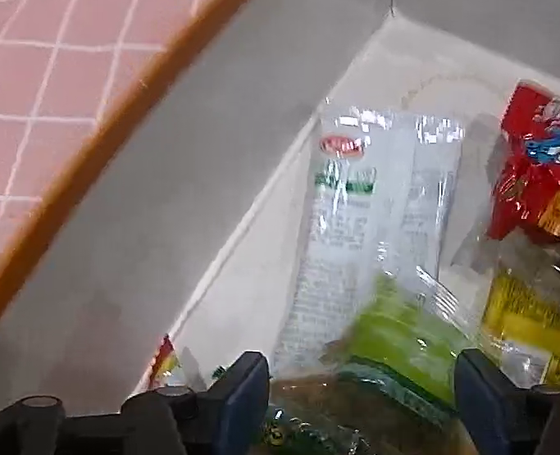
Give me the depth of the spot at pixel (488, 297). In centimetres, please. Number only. 22.6
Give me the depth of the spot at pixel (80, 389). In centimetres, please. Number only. 19.0
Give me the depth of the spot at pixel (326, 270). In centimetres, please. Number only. 24.4
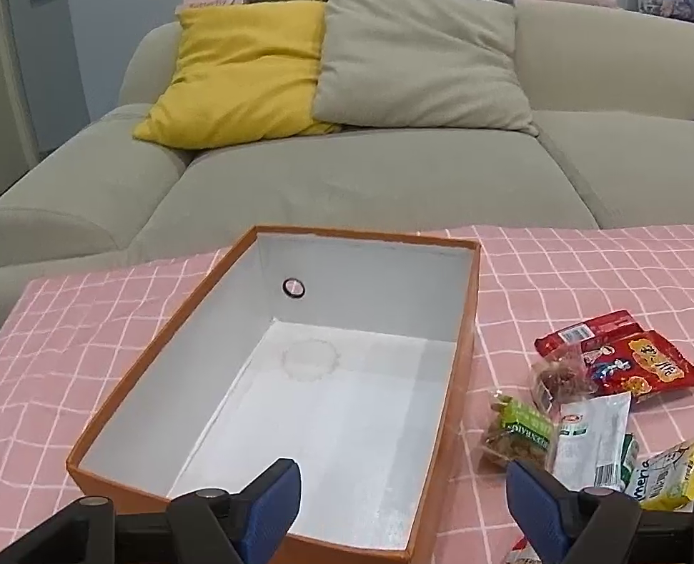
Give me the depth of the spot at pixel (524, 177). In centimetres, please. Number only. 84.1
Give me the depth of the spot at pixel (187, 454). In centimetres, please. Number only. 41.2
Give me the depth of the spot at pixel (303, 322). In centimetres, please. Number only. 54.5
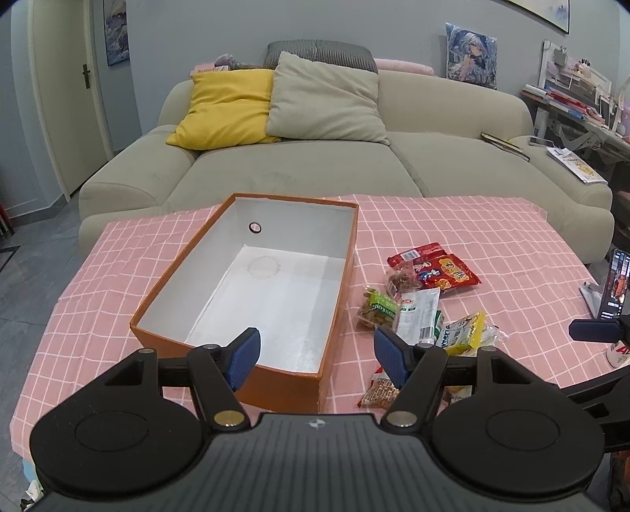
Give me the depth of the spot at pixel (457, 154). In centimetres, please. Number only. 96.2
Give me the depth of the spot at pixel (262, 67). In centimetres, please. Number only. 108.2
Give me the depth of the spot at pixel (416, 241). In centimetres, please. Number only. 55.8
